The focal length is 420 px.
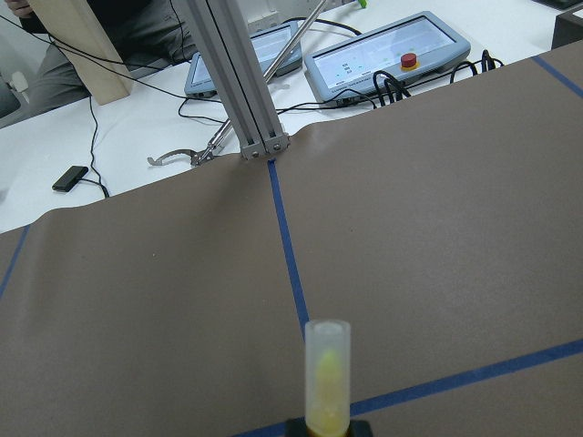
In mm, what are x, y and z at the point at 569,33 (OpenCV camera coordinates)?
(470, -311, 707)

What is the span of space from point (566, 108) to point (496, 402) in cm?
37.7

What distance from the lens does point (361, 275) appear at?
16.84 inches

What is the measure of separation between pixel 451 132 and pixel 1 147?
118.0cm

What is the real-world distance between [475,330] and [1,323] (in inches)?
21.55

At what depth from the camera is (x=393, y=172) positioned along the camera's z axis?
0.514 meters

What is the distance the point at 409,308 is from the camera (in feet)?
1.275

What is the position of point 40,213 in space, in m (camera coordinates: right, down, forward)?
(-0.521, -0.007, 0.871)

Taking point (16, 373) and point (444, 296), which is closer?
point (444, 296)

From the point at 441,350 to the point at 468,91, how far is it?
38.5cm

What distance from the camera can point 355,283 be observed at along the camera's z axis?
42.3 centimetres

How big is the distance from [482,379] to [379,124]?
1.193 feet

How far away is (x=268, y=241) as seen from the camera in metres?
0.494

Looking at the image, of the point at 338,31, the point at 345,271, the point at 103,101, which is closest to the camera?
the point at 345,271

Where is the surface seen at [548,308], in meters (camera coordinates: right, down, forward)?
(0.217, 0.077, 0.354)

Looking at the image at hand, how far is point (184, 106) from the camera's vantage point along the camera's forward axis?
1015 millimetres

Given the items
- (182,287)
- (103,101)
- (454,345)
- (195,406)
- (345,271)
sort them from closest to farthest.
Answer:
(454,345), (195,406), (345,271), (182,287), (103,101)

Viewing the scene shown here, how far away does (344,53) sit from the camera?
3.027 feet

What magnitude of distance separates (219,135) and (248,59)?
34.8cm

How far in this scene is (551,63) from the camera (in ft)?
1.884

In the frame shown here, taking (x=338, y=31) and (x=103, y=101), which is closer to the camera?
(x=338, y=31)

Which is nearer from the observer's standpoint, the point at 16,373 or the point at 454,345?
the point at 454,345

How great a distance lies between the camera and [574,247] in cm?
38.4
